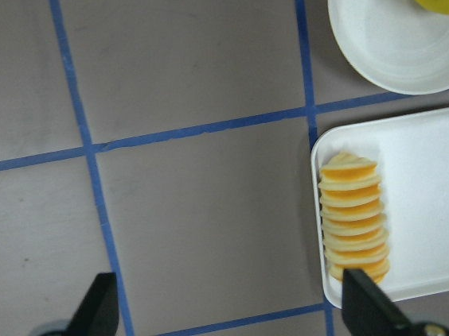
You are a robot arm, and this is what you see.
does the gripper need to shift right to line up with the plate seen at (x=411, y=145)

Yes

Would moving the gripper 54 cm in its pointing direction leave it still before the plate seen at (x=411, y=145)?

No

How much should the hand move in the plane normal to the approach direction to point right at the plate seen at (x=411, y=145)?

22.1 cm right / 2.9 cm up

